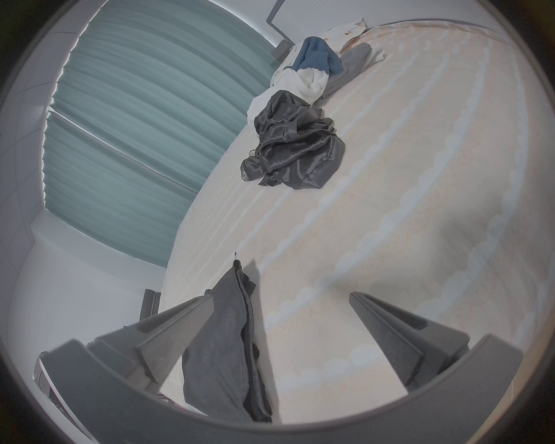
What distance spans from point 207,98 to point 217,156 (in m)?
0.597

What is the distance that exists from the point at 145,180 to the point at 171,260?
1.067m

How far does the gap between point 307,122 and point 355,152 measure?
9.2 cm

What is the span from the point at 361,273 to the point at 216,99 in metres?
1.684

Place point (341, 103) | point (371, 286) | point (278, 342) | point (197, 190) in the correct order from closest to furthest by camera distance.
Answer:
point (371, 286)
point (278, 342)
point (341, 103)
point (197, 190)

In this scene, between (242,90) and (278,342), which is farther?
(242,90)

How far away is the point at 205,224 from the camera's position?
58.0 cm

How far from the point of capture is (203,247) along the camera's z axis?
479mm

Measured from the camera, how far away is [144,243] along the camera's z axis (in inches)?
69.82

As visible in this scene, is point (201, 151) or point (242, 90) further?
point (201, 151)

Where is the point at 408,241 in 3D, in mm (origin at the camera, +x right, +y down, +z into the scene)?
(110, 16, 100)

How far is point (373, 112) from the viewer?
0.176 m

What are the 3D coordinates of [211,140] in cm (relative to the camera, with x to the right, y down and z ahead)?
(-67.4, -83.5, 133.7)

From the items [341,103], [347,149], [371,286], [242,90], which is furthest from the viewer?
[242,90]

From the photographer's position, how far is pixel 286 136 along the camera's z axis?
0.217 m

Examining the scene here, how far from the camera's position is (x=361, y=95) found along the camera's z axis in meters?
0.211

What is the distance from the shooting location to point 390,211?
0.397 feet

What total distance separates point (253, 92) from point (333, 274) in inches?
66.94

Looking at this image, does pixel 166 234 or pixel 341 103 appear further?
pixel 166 234

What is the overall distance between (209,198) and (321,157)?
2.281 ft

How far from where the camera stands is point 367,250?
125 mm

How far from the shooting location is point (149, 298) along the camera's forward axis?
169.9cm

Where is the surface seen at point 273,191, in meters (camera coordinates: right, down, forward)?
(-0.008, -0.060, 0.290)
